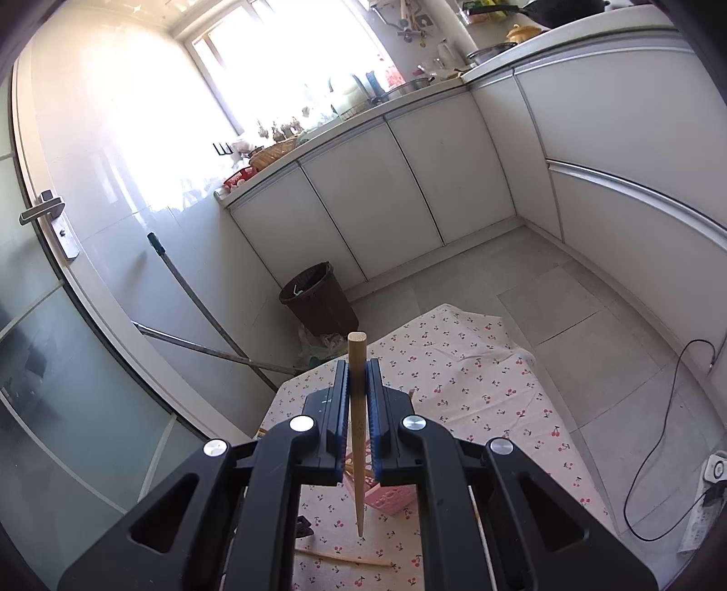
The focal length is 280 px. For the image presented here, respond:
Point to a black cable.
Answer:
(665, 417)

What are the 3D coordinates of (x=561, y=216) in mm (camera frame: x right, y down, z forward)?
(708, -293, 758)

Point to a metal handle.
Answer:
(45,208)

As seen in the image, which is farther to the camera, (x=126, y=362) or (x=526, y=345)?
(x=526, y=345)

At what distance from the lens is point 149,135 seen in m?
0.74

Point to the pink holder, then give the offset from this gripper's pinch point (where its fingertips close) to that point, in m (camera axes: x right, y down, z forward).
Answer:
[390,497], offset (0.040, 0.215, 0.163)

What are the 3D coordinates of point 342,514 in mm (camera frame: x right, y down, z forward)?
(-24, 331, 341)

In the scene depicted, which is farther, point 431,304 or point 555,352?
point 431,304

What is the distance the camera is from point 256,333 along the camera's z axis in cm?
103.8

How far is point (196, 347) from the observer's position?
2.057ft

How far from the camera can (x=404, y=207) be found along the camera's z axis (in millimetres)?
1158

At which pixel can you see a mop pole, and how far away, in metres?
[195, 300], 0.688 metres

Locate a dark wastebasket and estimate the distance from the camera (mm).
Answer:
(318, 295), 1065 mm

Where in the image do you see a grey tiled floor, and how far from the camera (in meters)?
(590, 318), 0.630 meters

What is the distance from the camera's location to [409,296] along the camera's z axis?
1.24 metres

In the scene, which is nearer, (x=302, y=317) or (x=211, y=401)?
(x=211, y=401)

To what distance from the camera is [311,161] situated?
105.2 cm

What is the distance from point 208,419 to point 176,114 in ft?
4.51

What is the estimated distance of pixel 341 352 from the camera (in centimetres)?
108.9

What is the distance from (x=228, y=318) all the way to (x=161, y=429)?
0.54m

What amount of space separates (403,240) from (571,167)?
2.628 ft

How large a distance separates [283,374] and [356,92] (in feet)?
4.79

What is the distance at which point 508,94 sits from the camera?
0.64 meters
